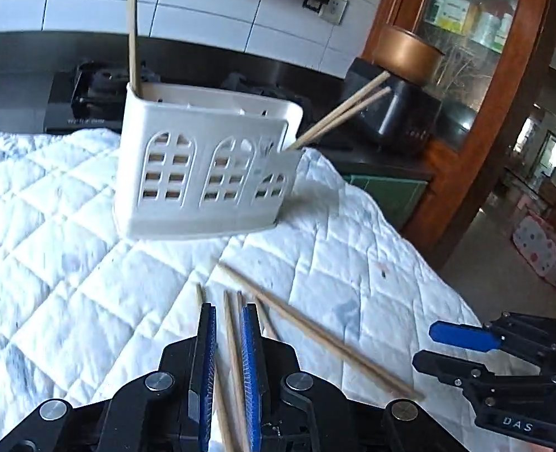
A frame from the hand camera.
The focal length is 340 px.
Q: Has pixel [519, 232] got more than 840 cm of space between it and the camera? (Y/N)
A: N
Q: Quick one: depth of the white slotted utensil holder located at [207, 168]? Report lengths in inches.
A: 12.3 in
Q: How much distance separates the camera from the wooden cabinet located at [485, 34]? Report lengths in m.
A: 0.906 m
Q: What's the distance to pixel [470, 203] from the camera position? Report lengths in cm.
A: 109.3 cm
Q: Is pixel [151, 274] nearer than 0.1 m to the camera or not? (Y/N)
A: N
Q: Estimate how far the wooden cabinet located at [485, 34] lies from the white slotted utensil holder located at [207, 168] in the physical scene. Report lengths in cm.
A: 118.6 cm
